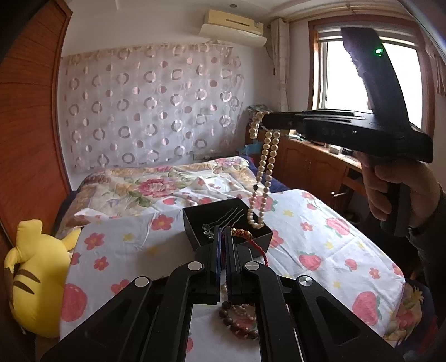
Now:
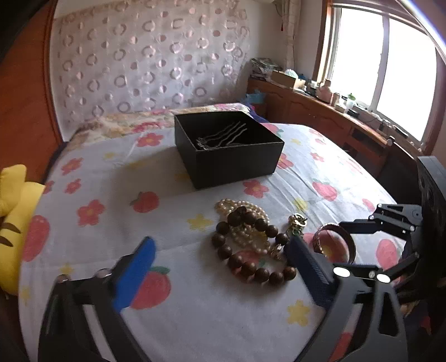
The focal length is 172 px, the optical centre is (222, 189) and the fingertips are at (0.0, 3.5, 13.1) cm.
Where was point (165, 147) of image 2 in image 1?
[176, 232]
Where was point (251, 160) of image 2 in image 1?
[246, 250]
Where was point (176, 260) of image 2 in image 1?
[195, 327]
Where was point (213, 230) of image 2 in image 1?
[219, 306]
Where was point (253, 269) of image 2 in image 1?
[247, 331]
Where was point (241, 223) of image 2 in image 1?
[239, 302]
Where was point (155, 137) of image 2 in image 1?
[166, 220]
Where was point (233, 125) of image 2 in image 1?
[232, 210]
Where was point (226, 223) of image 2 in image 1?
[228, 303]
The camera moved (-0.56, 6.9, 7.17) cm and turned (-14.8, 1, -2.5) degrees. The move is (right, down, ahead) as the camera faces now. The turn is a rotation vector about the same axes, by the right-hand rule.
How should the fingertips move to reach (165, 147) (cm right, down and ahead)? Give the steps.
Same point in image 1: (176, 232)
Lens distortion: too large to triangulate
Depth ≈ 28.4 cm
Right of the camera ≈ -10.1 cm
Down from the camera ≈ -7.4 cm
From the fingertips = (right, down, depth) − fingertips = (-10.1, -7.4, 28.4) − (0.0, 3.5, 13.1) = (-10.1, -10.9, 15.3) cm
Between the fingers? no
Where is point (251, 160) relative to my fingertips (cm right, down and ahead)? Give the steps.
Same point in image 1: (246, 250)
Lens distortion: too large to triangulate
Depth ≈ 21.6 cm
Right of the camera = (x − centre x) × depth / focal length = (251 − 222) × 21.6 / 172 = 3.6 cm
Down from the camera = (y − centre y) × depth / focal length = (160 − 189) × 21.6 / 172 = -3.6 cm
From the fingertips = (right, down, depth) − fingertips = (3.6, -3.6, 21.6) − (0.0, 3.5, 13.1) = (3.6, -7.1, 8.5) cm
Between the fingers? no
